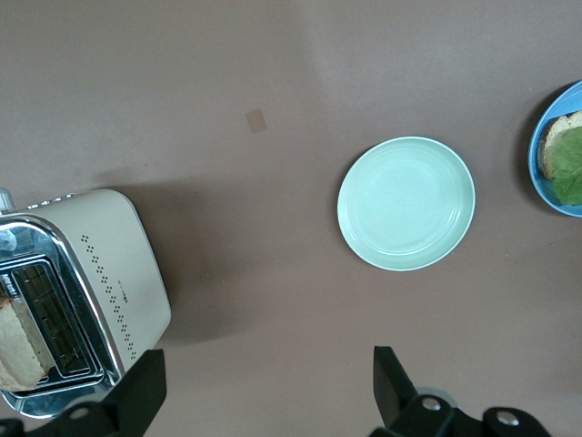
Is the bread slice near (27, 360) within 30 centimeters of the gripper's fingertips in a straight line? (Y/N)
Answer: N
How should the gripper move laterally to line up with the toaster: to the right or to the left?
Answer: left
